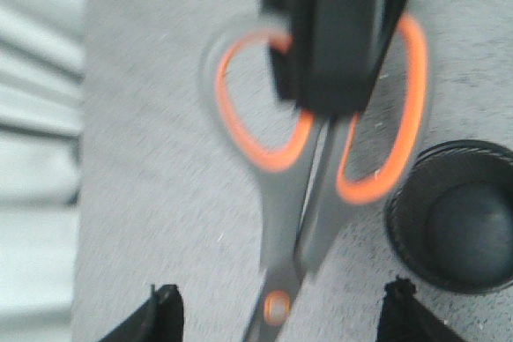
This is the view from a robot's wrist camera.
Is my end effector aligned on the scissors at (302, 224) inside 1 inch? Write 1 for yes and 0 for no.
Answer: 1
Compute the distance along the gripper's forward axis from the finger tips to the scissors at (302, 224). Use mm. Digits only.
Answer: 43
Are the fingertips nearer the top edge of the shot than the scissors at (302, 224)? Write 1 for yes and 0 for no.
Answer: 0
